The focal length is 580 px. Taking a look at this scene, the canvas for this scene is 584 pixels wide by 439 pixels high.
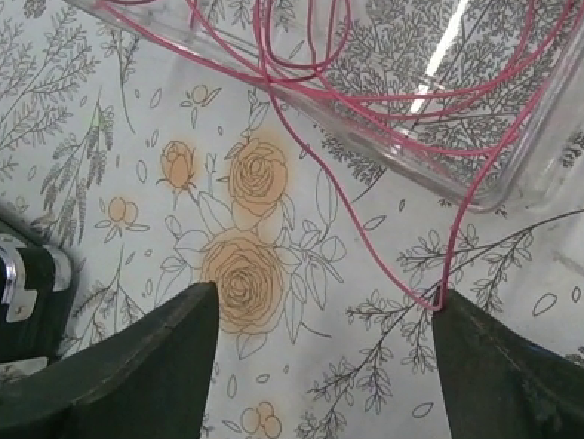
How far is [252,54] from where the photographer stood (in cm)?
22.1

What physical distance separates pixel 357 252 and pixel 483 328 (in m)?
0.091

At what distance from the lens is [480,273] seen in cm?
17.4

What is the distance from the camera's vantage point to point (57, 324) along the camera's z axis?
0.264 meters

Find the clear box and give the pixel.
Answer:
[580, 120]

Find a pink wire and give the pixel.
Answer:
(452, 233)

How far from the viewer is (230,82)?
227 millimetres

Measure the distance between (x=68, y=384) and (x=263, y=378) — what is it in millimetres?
139

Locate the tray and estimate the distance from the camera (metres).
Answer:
(565, 91), 0.163 metres

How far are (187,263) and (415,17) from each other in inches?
4.98

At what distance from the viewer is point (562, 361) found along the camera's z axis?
92mm

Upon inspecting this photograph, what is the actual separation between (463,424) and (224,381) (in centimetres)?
13.0

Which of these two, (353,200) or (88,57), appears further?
(88,57)

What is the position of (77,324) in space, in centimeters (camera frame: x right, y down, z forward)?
(-9.7, 4.7, 26.9)

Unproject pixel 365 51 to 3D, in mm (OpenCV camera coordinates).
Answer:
(25, -57, 197)

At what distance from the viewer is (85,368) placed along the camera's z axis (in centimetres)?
9.0

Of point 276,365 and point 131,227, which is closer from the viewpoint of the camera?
point 276,365

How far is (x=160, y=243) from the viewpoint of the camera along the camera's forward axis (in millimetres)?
244

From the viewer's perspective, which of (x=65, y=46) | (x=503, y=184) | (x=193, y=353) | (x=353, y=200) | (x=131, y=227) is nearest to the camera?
(x=193, y=353)

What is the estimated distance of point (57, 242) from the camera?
0.278 m
